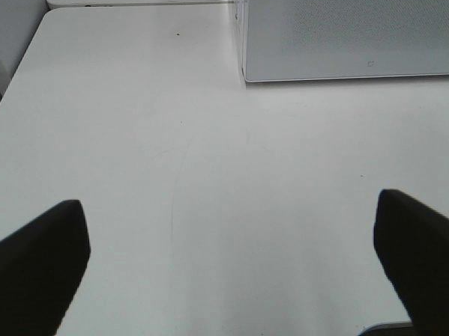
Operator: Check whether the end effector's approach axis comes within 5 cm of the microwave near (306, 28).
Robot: No
